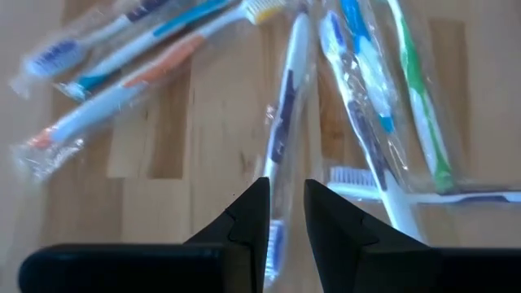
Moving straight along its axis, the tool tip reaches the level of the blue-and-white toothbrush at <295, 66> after 4 inches.
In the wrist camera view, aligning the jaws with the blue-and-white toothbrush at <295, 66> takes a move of 1 inch right and 2 inches up.
